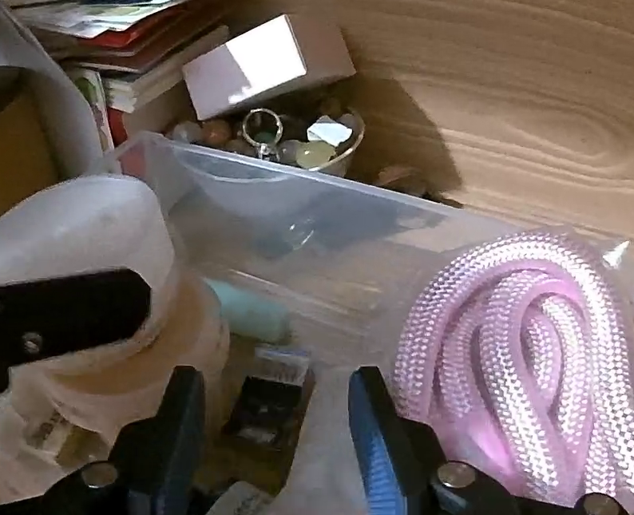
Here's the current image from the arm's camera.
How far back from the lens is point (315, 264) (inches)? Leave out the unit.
9.9
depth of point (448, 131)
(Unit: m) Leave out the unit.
0.292
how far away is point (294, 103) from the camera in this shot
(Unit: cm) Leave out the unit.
26.4
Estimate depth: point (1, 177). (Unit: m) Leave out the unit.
0.215
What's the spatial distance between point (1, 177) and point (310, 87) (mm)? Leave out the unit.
174
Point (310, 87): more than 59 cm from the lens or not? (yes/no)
no
